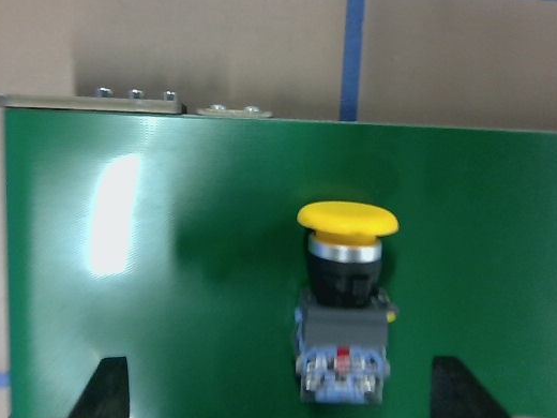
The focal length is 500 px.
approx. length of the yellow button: 1.7 inches
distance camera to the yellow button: 8.2 inches
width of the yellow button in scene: 0.7 inches
